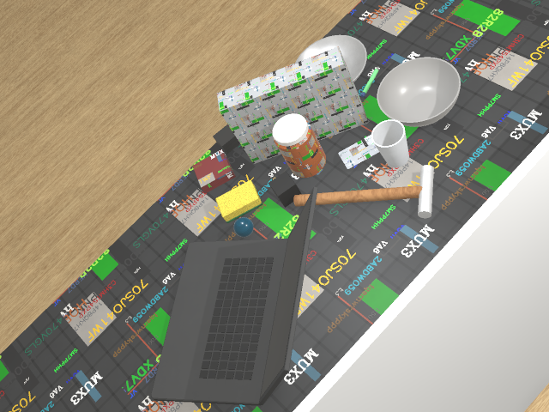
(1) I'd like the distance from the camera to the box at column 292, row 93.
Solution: 1.61 m
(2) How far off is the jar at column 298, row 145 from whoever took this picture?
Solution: 1.61 m
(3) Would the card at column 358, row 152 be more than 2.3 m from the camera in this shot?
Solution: no
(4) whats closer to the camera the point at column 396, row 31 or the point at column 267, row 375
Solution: the point at column 267, row 375
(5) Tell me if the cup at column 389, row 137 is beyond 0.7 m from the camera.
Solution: yes
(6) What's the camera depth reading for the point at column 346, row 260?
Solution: 1.55 m
